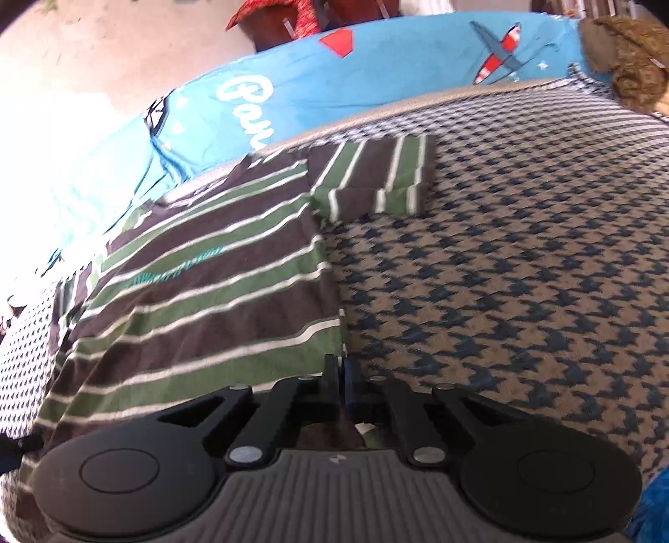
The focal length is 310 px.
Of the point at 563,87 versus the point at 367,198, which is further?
the point at 563,87

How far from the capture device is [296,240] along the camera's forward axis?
26.1cm

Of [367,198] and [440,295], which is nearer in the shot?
[440,295]

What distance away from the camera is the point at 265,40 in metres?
1.08

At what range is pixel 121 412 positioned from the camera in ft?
0.62

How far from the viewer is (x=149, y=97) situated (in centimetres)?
90.5

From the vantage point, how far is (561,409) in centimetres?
11.6

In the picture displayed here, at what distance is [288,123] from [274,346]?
15.11 inches

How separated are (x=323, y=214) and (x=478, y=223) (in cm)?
13.5

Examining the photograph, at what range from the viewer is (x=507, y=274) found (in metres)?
0.18

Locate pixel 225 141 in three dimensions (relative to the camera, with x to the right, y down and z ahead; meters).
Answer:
(-0.178, -0.236, 0.435)

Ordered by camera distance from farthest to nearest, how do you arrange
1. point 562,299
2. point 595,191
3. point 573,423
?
point 595,191 > point 562,299 > point 573,423

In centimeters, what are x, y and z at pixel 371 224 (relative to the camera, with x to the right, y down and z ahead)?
(2.9, -5.6, 26.0)

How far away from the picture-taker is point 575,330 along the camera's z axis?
13.7cm

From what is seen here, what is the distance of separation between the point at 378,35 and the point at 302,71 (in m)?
0.14

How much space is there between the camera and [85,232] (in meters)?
0.45

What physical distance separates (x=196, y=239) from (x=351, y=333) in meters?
0.23

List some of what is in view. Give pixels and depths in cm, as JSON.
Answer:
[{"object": "T-shirt", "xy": [208, 292], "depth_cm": 25.4}, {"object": "blue cover", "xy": [376, 84], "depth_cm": 41.9}]
